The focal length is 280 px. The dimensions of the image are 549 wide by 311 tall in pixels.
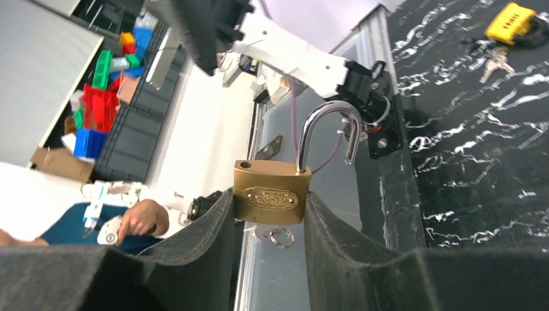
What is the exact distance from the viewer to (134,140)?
2.182 metres

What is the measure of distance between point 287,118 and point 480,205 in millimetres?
626

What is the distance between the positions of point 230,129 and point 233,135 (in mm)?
66

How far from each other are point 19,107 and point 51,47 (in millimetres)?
630

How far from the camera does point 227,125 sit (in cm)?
279.7

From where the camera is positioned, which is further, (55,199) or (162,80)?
(55,199)

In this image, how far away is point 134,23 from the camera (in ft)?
9.708

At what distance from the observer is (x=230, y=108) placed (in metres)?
2.906

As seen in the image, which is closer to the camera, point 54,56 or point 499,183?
point 499,183

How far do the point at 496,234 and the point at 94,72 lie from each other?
2.961m

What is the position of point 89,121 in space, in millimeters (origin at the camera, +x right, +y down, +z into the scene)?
(-1390, -275, 2079)

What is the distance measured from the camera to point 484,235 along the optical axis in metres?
0.362

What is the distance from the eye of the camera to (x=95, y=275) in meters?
0.033

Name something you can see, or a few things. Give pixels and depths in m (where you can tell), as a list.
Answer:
- brass padlock [272, 197]: 0.138 m
- key [270, 235]

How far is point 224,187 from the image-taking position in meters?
2.513

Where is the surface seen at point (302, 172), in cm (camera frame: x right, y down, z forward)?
(1.3, 0.6, 13.4)

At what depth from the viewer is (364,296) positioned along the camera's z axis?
54mm

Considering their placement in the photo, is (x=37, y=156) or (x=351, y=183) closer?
(x=351, y=183)
